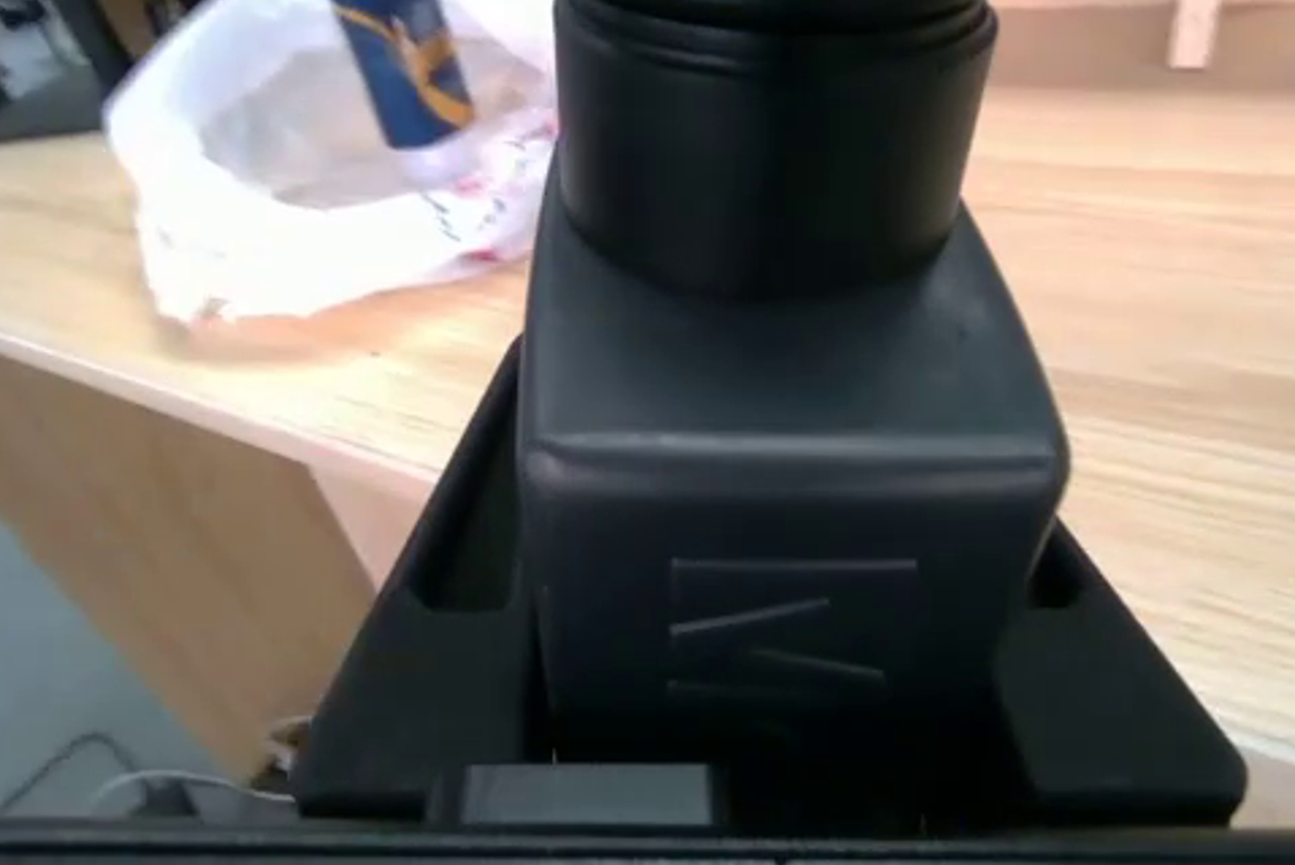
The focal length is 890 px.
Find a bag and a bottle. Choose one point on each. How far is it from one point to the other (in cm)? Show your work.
Bag: at (291, 226), depth ≈ 45.2 cm
Bottle: at (399, 93), depth ≈ 49.7 cm
Gap in the image plane ≈ 9.3 cm
Depth gap = 49.7 - 45.2 = 4.5 cm
Total distance = √(gap in the image plane² + depth gap²) = √(9.3² + 4.5²) = 10.3 cm
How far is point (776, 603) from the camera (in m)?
0.06
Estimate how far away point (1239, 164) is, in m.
0.39
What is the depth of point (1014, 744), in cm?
6.8
